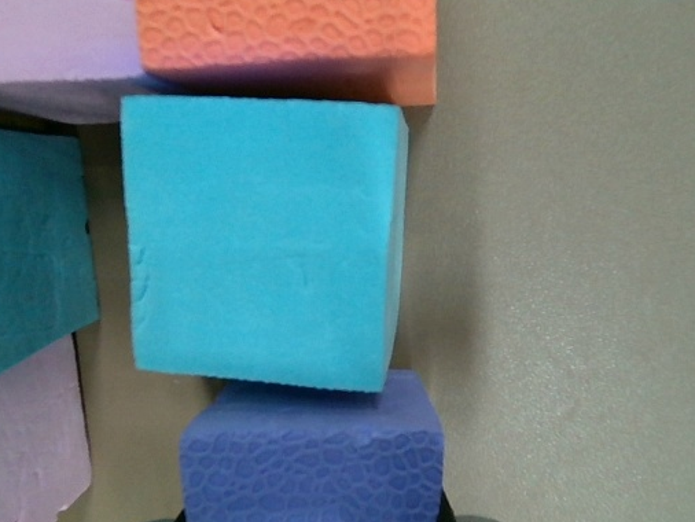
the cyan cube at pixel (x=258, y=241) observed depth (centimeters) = 11.2
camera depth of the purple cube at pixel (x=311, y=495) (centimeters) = 11.3
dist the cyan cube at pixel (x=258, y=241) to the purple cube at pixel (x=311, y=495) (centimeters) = 5.6
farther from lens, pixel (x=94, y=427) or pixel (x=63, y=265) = pixel (x=94, y=427)
